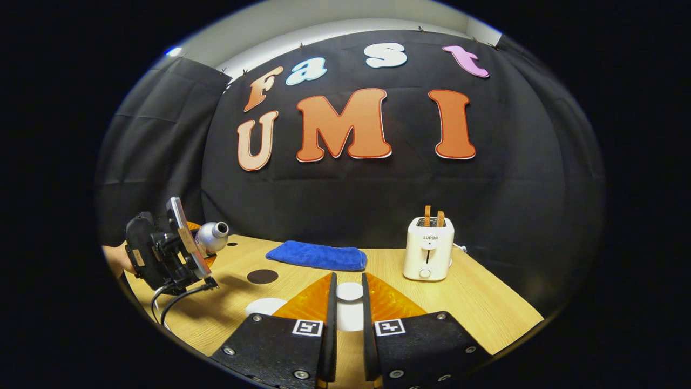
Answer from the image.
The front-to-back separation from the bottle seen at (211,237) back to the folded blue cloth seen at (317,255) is 29.5 cm.
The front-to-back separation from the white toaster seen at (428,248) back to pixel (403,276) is 6.7 cm.
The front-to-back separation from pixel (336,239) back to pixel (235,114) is 12.1 cm.
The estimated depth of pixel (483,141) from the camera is 38.8 cm.
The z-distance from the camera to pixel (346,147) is 55.8 cm.
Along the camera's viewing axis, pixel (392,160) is 51.6 cm out.
